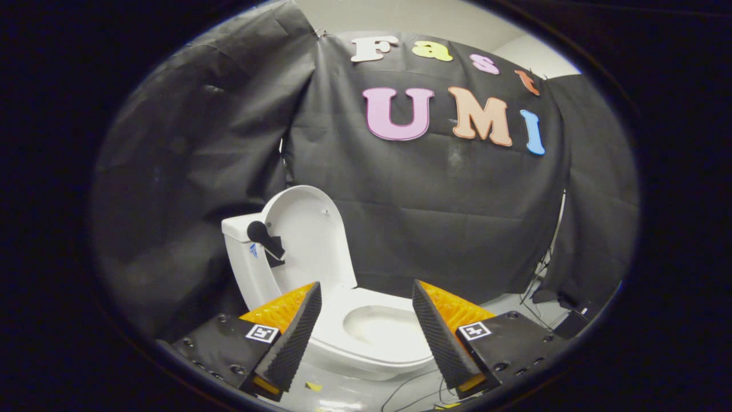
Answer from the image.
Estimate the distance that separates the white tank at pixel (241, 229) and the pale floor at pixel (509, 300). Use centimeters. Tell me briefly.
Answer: About 143.4 centimetres, straight-line.
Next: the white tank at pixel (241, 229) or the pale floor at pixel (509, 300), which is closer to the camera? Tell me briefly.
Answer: The white tank is the nearer one.
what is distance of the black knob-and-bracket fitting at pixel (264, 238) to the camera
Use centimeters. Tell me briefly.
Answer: Maybe 29.8 centimetres.
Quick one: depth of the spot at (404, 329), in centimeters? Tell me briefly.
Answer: Close to 47.1 centimetres.
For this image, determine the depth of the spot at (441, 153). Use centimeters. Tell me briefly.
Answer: Maybe 70.4 centimetres.
